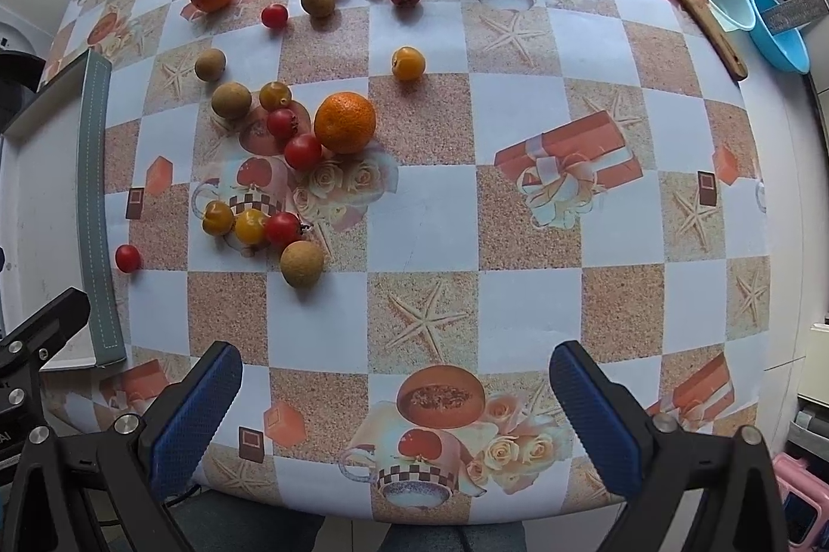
Ignore everything else; how wide is the brown fruit at <302, 260>?
A. 0.5 in
B. 1.0 in
C. 0.3 in
=> B
Estimate, in the real 3D scene, the distance from the red tomato at <302, 152> to the brown fruit at <302, 260>.
A. 3.5 in
B. 2.5 in
=> B
